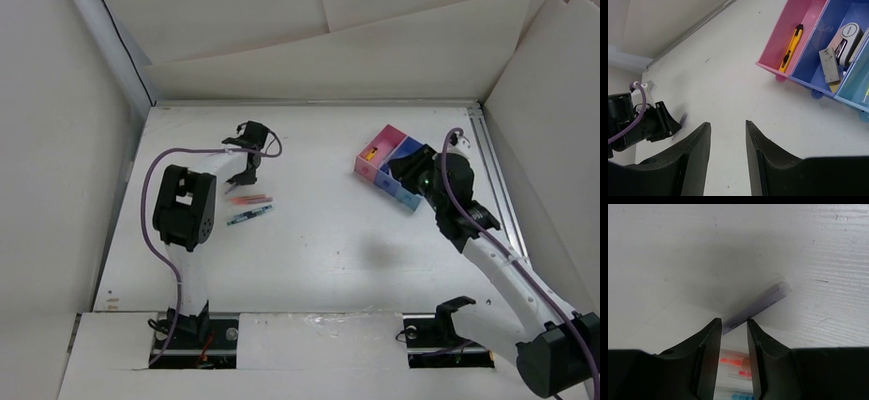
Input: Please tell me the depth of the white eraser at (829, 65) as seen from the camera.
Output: 29.4 cm
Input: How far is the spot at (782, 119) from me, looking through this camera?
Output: 36.4 cm
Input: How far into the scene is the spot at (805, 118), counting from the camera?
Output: 33.6 cm
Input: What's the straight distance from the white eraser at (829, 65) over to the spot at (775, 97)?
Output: 12.2 cm
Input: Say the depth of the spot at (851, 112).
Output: 29.1 cm
